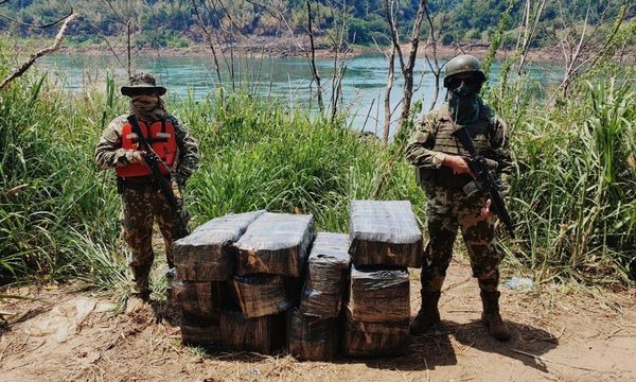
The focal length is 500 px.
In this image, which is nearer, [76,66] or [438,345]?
[438,345]

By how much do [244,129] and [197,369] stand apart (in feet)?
11.3

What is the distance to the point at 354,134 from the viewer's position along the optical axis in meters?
5.96

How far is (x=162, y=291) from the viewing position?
375 cm

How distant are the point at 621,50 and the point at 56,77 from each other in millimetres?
6956

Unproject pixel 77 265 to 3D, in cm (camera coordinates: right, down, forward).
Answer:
(-198, 62, 411)

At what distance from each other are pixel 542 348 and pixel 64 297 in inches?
134

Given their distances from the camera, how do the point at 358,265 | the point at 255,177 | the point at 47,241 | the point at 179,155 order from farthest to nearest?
1. the point at 255,177
2. the point at 47,241
3. the point at 179,155
4. the point at 358,265

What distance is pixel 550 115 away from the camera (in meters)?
4.93

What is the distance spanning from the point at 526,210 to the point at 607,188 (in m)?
0.66

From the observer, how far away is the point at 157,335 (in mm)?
3256

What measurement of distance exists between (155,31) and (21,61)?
4825mm

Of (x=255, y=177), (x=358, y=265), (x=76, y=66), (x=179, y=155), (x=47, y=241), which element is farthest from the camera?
(x=76, y=66)

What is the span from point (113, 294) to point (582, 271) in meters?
3.77

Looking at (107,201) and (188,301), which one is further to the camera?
(107,201)

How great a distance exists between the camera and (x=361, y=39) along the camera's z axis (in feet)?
31.3

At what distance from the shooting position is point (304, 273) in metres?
2.95

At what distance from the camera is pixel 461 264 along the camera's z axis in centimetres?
452

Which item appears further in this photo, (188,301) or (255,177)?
(255,177)

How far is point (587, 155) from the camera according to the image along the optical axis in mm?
4172

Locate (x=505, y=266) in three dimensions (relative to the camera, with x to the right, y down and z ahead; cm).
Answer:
(162, 66, 431)

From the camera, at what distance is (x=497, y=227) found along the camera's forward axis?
4551mm

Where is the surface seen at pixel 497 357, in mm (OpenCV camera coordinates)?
(1107, 1022, 3064)
